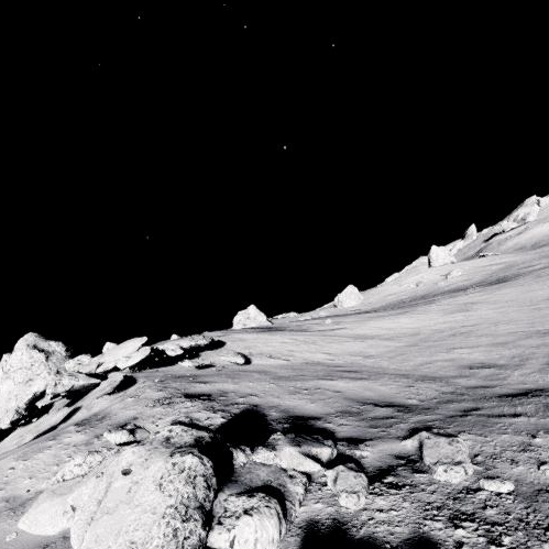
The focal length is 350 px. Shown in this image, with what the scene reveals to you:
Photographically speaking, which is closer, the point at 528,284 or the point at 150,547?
the point at 150,547

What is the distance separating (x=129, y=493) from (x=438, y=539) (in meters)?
2.55

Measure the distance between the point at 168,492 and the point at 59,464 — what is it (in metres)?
4.45

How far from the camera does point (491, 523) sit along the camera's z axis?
10.3ft

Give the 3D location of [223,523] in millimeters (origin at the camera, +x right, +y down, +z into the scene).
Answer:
(-356, 1807, 2737)

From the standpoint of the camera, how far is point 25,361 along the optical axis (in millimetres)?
14373

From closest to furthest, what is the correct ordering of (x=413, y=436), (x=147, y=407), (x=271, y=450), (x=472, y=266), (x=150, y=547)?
(x=150, y=547) → (x=271, y=450) → (x=413, y=436) → (x=147, y=407) → (x=472, y=266)

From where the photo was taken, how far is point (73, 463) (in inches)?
146

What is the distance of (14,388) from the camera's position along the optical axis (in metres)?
13.9

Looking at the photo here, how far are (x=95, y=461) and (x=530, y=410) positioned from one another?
6.05 m

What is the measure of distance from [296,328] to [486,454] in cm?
1615

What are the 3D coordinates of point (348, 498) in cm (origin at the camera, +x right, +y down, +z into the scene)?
(70, 208, 341)

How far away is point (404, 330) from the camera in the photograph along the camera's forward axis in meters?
16.1

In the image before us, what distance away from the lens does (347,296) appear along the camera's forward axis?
137ft

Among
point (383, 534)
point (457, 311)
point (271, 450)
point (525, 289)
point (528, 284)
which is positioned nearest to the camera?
point (383, 534)

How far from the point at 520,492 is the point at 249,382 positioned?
5.82m

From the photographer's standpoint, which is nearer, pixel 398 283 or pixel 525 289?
pixel 525 289

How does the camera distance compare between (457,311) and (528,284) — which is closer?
(457,311)

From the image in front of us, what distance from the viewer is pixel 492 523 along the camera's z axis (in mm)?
3147

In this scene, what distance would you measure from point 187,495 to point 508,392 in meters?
6.68

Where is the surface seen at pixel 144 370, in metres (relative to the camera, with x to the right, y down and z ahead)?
(-3.99, 2.96, 11.48)

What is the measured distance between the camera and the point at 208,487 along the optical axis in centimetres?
291

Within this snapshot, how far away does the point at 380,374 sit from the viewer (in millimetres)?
9275
